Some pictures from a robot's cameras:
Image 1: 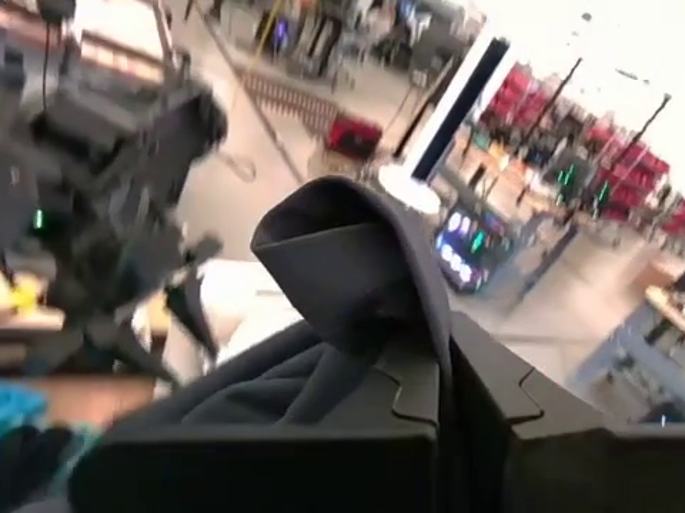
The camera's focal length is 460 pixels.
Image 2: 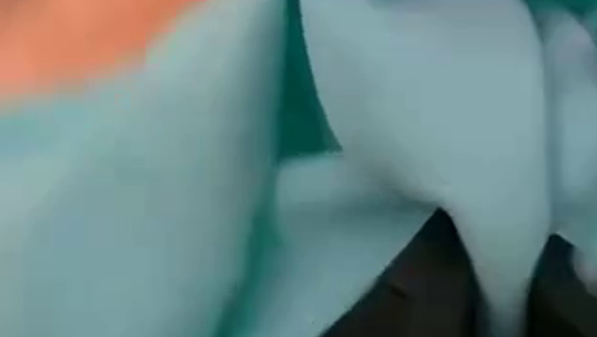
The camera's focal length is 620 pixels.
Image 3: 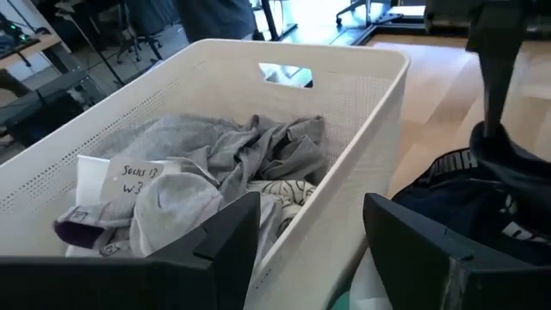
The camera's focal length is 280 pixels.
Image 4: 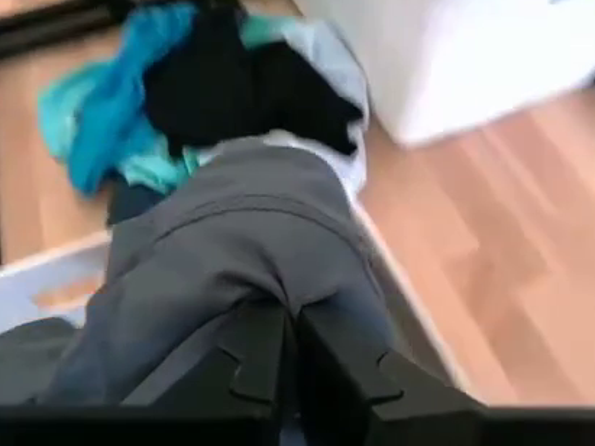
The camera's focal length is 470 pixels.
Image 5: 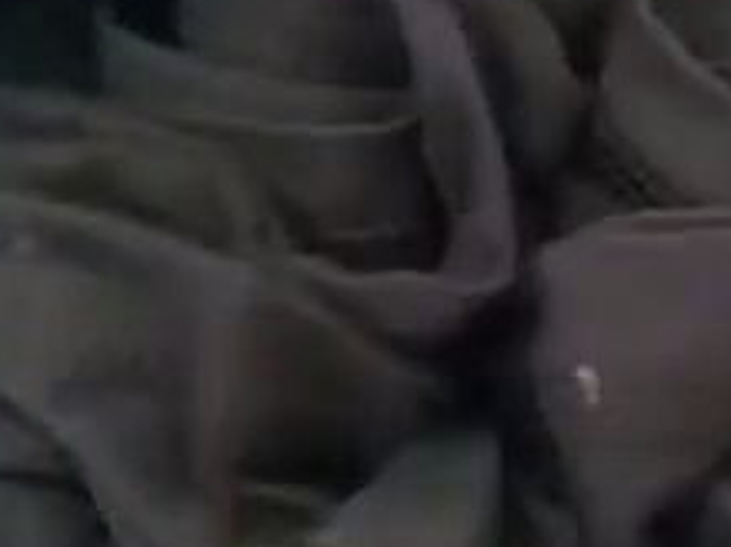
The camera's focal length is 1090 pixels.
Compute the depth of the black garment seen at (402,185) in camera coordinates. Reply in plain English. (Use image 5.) I'd say 4.0 inches.
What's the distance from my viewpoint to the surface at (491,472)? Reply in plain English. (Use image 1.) I'd estimate 2.4 inches.
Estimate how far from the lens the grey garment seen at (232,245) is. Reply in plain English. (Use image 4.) About 3.9 inches.
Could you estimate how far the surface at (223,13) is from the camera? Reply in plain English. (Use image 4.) Roughly 21.0 inches.
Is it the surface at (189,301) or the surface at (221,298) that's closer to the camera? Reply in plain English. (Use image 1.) The surface at (189,301).
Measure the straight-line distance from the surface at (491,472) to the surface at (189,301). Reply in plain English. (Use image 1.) The distance is about 17.9 inches.
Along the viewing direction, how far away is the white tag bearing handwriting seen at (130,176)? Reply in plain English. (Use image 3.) It's roughly 8.5 inches from the lens.
